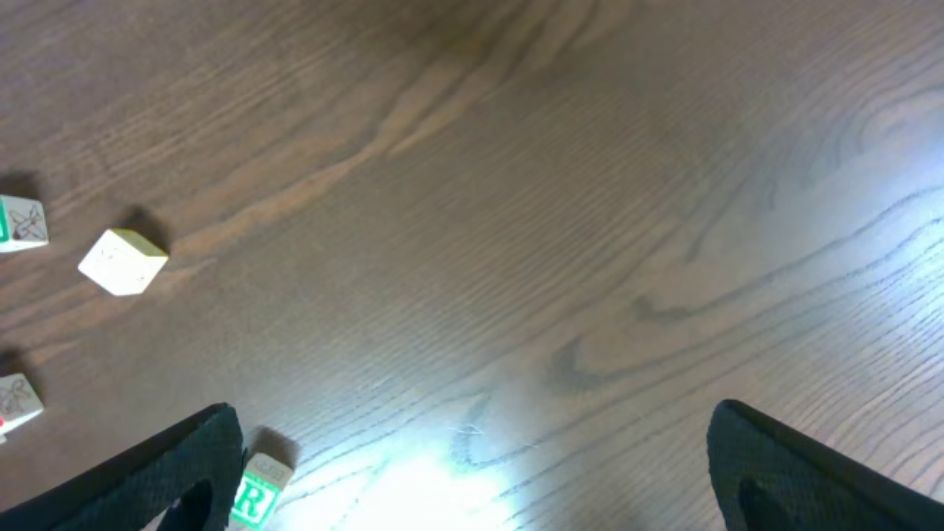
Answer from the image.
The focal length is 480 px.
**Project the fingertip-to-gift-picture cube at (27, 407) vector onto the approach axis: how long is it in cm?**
16.5 centimetres

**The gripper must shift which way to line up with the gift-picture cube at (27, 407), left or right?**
left

